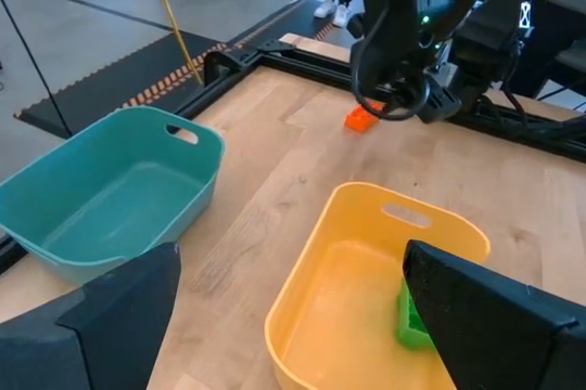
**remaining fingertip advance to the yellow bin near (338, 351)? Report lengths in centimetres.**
Around 14 cm to go.

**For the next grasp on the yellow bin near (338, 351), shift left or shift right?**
Looks like right.

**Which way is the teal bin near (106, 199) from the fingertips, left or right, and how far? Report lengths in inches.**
It comes to 7 in to the left.

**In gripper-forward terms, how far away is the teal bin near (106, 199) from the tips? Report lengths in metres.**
Roughly 0.29 m.

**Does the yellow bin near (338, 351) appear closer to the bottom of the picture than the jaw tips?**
Yes.

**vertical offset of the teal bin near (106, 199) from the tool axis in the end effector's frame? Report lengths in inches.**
The TCP, moving up or down in gripper coordinates to center on the teal bin near (106, 199), needs to go 3 in down.

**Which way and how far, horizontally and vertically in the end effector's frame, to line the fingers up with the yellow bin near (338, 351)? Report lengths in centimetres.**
Move the gripper 6 cm to the right and 17 cm down.

